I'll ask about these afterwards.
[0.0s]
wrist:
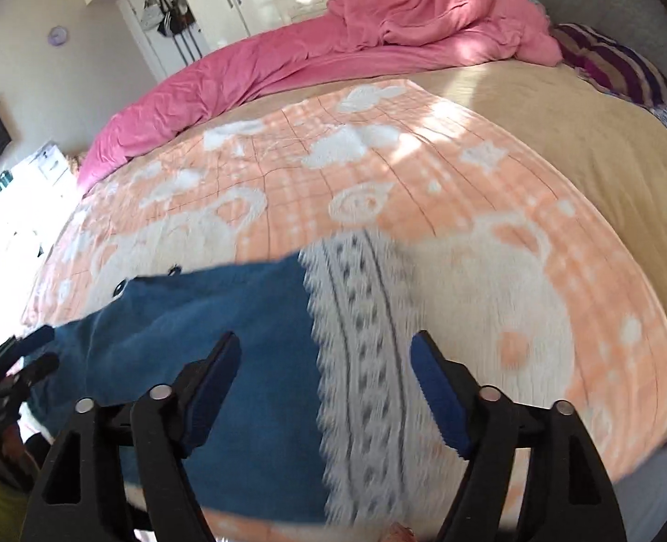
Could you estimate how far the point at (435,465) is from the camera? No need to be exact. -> 127 millimeters
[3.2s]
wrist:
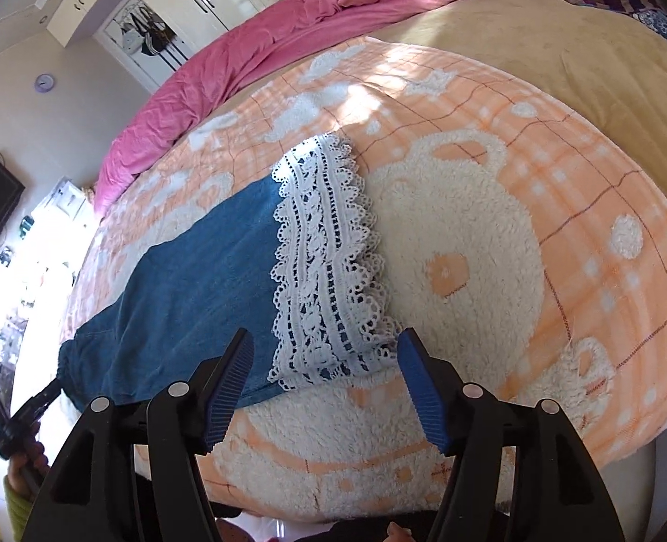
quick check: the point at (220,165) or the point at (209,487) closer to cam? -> The point at (209,487)
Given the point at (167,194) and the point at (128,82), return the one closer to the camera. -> The point at (167,194)
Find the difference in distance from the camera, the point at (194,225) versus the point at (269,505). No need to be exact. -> 166 millimeters
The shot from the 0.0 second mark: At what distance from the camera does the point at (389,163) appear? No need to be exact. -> 310 millimeters
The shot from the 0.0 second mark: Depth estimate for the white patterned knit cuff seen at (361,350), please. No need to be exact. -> 173 millimeters
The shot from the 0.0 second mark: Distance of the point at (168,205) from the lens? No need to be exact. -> 414 millimeters
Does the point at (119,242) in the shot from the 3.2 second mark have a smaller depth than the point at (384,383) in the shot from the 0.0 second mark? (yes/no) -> No
